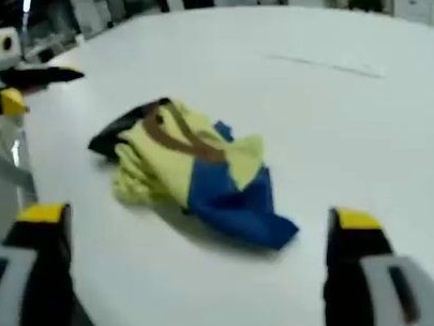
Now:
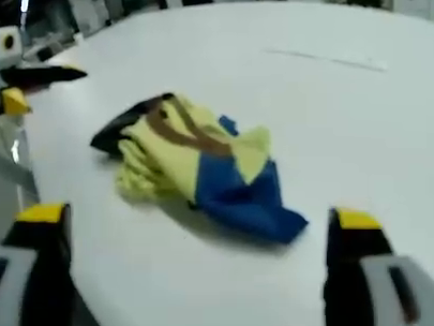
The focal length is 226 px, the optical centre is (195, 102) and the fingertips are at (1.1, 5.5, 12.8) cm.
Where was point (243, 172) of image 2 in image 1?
[236, 178]
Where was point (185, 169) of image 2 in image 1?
[179, 175]
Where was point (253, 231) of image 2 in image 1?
[244, 236]
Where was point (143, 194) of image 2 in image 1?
[138, 198]
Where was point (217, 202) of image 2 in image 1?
[210, 207]
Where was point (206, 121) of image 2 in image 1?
[201, 127]
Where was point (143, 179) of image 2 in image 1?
[138, 183]
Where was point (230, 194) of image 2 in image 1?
[223, 200]
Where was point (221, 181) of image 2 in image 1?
[214, 187]
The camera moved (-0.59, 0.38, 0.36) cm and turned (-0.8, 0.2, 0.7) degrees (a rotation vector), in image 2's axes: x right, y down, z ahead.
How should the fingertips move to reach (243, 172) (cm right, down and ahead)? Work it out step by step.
In image 1: (236, 178)
Lens distortion: small
Without the rotation = (236, 178) rotated by (0.8, -0.2, -0.7) degrees = (236, 174)
Shift in x = 236 - 243 = -7 px, too small to triangulate
Depth ≈ 21.7 cm
Right of the camera ≈ 4.8 cm
Down from the camera ≈ 7.1 cm
Offset = (right, down, depth) - fingertips = (4.8, 7.1, 21.7) - (1.1, 5.5, 12.8) = (3.7, 1.6, 8.9) cm
Between the fingers? no
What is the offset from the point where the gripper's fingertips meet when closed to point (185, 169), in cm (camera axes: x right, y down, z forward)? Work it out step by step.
In image 1: (179, 175)
Lens distortion: small
Without the rotation = (179, 175) rotated by (0.8, -0.2, -0.7) degrees = (179, 172)
Shift in x = 179 - 185 = -6 px, too small to triangulate
Depth ≈ 20.7 cm
Right of the camera ≈ -0.9 cm
Down from the camera ≈ 6.4 cm
Offset = (right, down, depth) - fingertips = (-0.9, 6.4, 20.7) - (1.1, 5.5, 12.8) = (-2.0, 0.9, 7.9) cm
Between the fingers? no
